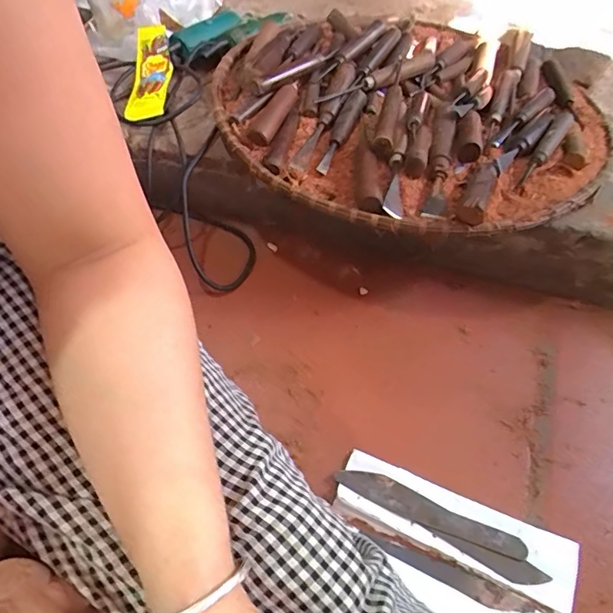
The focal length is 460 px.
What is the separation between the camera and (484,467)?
44.9 centimetres

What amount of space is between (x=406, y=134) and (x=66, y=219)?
418 mm

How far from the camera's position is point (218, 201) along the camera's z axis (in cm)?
60.9

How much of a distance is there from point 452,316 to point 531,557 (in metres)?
0.257

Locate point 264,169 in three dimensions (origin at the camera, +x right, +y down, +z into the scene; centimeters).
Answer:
(-4.6, -15.2, 50.9)

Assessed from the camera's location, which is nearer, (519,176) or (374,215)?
(374,215)

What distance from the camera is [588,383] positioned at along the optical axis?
0.502 m

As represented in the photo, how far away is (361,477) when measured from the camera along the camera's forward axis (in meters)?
0.433

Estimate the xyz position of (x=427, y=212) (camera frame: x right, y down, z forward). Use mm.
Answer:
(126, -98, 482)

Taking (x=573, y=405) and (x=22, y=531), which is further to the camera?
(x=573, y=405)

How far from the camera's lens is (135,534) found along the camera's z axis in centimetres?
21.1

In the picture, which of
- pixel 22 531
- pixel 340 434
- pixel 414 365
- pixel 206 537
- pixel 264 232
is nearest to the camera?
pixel 206 537

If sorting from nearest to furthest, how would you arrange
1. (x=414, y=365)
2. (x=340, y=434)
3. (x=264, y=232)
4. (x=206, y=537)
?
(x=206, y=537), (x=340, y=434), (x=414, y=365), (x=264, y=232)

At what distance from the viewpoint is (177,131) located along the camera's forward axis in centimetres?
57.4

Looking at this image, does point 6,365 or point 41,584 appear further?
point 6,365

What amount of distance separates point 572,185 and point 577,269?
96mm

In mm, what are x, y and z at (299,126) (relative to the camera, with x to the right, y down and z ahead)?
(-8, -222, 568)

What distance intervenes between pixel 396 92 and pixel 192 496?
0.521m

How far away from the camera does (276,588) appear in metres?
0.233

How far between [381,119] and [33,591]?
1.741 ft

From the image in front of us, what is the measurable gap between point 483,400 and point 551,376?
8.7 centimetres

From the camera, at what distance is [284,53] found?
633mm

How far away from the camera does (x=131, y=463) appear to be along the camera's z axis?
8.68 inches
